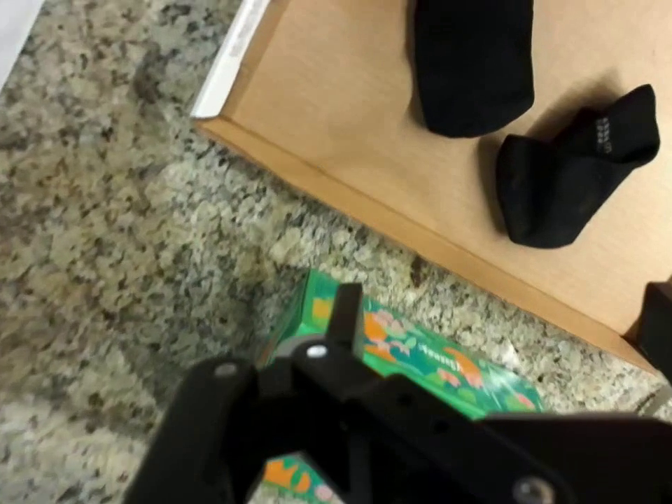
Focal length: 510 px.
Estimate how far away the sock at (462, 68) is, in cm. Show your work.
Actual size ≈ 7.9 cm
Edge pixels: (415, 68), (531, 68)
Size in pixels = 531 - 415 = 116 px
Depth = focal length · actual size / size in pixels = 510 · 7.9 / 116 = 34.7 cm
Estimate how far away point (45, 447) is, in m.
0.297
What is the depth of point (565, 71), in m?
0.365
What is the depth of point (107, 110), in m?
0.344
